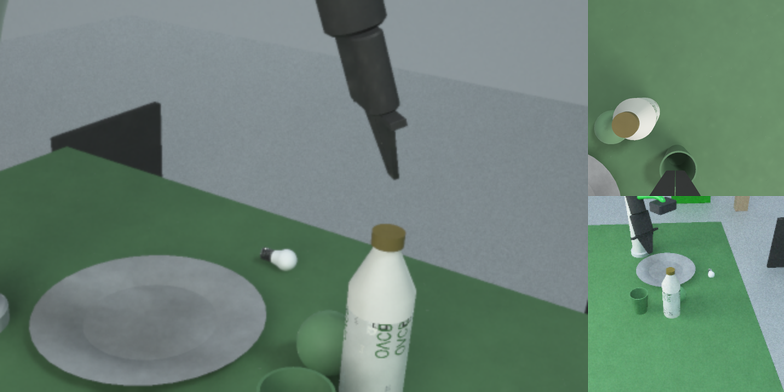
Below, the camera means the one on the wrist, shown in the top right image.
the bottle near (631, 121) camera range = 0.221 metres
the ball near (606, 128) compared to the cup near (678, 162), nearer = the ball
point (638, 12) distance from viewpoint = 0.409 metres
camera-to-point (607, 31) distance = 0.404 metres
